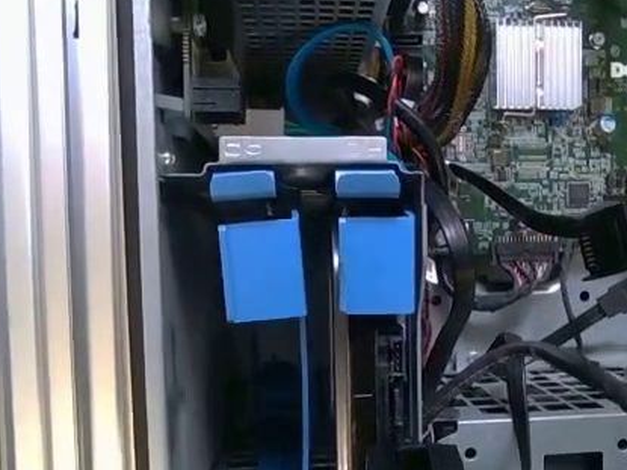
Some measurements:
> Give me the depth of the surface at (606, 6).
297 mm
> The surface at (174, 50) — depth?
177 mm
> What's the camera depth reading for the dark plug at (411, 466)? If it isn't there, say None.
149 mm
